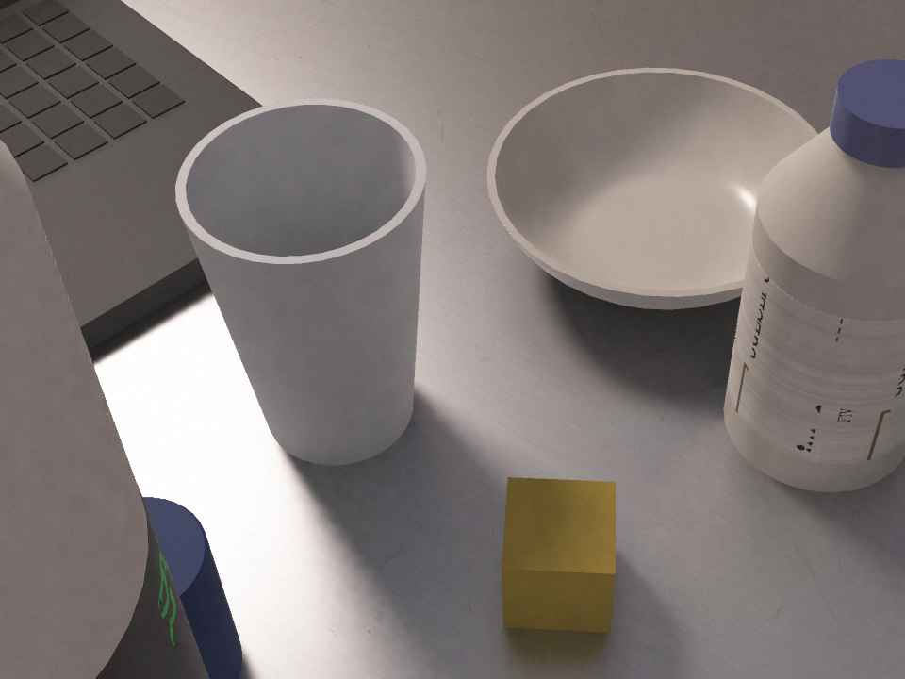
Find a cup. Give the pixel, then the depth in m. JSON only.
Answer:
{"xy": [326, 306], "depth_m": 0.382}

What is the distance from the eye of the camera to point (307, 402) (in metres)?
0.420

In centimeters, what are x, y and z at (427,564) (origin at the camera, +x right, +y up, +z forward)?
(-0.8, -7.1, 42.2)

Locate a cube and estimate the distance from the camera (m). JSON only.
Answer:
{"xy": [559, 554], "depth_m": 0.384}

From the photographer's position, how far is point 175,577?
0.354 metres

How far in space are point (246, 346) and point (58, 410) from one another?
0.212 metres

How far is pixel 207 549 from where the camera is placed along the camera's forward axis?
361 millimetres

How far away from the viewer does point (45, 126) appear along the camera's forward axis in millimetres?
561

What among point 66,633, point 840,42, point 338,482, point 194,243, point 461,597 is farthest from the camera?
point 840,42

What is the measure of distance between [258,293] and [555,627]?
13.4cm

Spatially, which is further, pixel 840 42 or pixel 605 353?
pixel 840 42

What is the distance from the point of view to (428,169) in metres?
0.551

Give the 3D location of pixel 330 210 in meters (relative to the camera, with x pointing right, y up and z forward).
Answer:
(-0.040, 0.042, 0.439)

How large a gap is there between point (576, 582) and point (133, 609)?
176mm

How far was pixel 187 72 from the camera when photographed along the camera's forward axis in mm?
584

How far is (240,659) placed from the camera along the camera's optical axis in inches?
15.74

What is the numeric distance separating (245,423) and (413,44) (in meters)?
0.225

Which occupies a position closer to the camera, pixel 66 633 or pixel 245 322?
pixel 66 633

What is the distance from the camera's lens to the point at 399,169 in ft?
1.347
